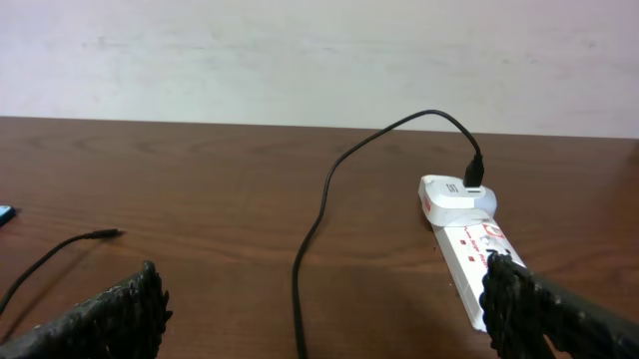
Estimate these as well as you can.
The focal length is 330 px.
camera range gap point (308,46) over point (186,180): 0.097m
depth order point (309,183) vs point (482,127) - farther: Point (482,127)
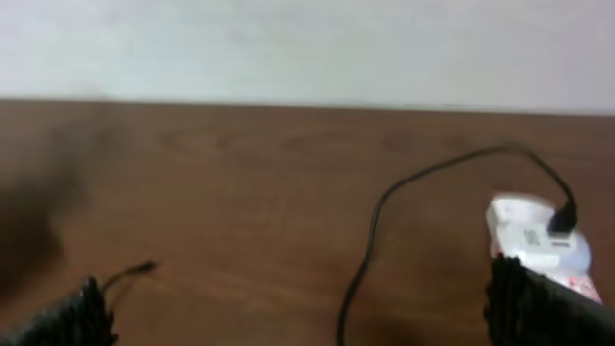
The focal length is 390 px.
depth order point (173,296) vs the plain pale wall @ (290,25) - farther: The plain pale wall @ (290,25)
